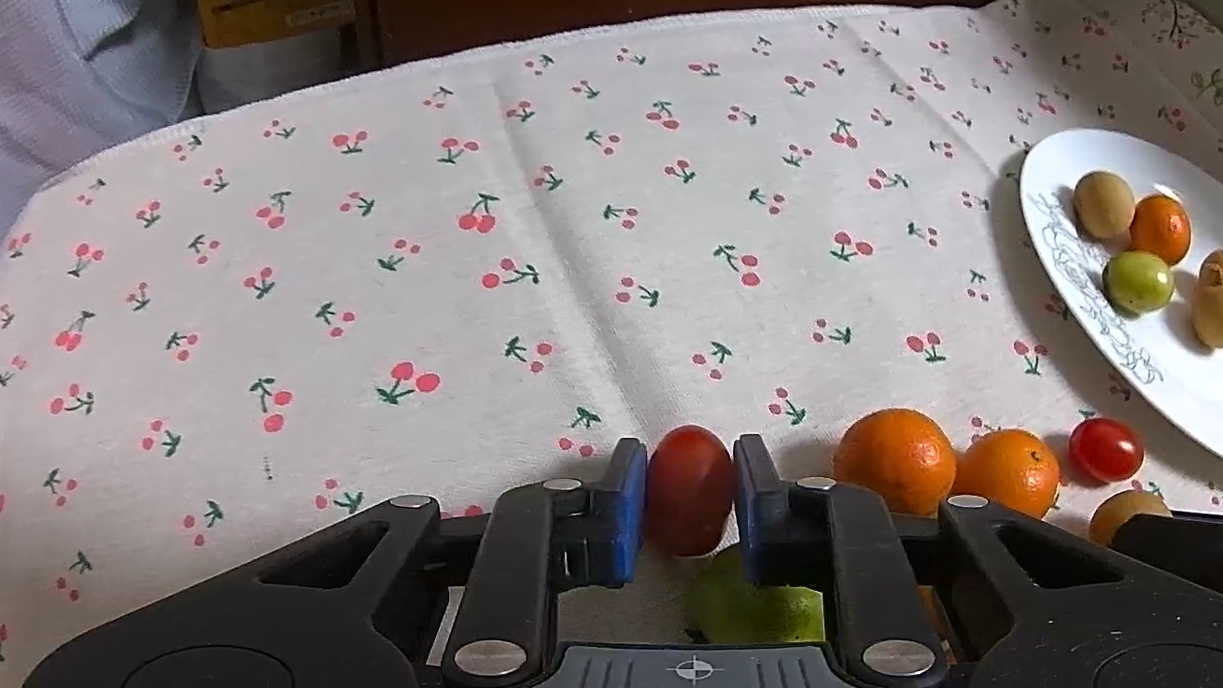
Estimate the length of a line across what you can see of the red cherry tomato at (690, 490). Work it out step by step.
Physical size ≈ 2.9 cm
Endpoints: (689, 557), (692, 425)
Apparent size = √((692 − 689)² + (557 − 425)²) = 132 px
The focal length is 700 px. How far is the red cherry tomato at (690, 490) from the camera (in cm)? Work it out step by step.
Distance = focal length × physical size ÷ apparent size = 700 × 2.9 ÷ 132 = 15.4 cm
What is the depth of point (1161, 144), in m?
0.333
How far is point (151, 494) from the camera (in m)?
0.141
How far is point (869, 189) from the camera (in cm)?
26.5
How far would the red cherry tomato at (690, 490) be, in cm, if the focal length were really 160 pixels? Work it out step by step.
Distance = focal length × physical size ÷ apparent size = 160 × 2.9 ÷ 132 = 3.5 cm
